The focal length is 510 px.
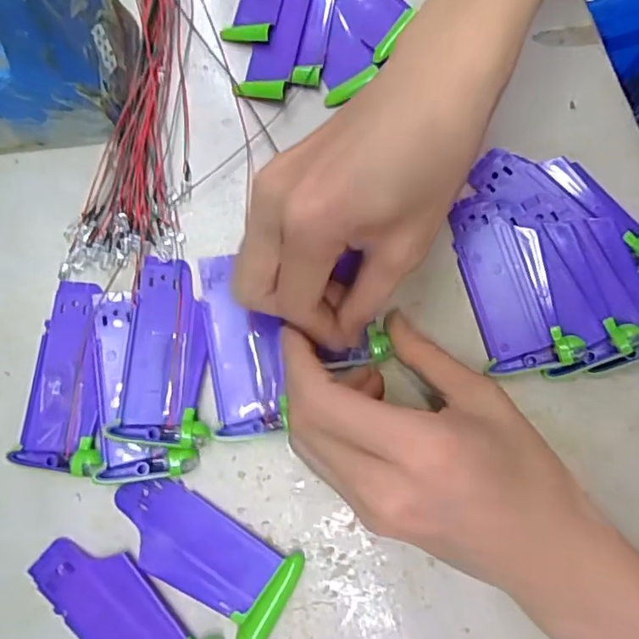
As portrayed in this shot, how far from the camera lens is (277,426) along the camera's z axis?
23.5 centimetres

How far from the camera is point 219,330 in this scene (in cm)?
24.8

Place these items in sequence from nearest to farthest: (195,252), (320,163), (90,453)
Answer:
(320,163) < (90,453) < (195,252)

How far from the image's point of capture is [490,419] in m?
0.20

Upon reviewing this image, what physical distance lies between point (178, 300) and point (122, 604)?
139 mm

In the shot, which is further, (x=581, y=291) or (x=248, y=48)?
(x=248, y=48)

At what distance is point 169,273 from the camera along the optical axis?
252 millimetres

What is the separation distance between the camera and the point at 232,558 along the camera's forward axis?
227mm

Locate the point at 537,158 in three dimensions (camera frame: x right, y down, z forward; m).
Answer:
(0.111, -0.082, 0.259)

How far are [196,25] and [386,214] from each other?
0.18 meters

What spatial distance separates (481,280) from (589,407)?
3.08 inches

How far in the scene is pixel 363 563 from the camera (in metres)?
0.23

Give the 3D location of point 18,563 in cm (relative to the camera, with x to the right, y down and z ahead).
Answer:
(-13.9, 11.3, 23.4)

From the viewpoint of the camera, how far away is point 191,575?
225mm

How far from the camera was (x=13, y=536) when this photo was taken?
236mm

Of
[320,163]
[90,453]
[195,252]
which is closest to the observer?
[320,163]

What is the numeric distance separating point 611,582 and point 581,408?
0.08m

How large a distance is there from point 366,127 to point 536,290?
0.396ft

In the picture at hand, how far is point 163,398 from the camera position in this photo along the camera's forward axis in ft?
0.77

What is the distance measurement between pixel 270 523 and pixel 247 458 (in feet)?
0.10

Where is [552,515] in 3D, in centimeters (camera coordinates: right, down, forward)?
(8.5, 7.2, 18.6)

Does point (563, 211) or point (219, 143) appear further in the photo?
point (219, 143)

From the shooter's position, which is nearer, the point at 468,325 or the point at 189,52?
the point at 468,325
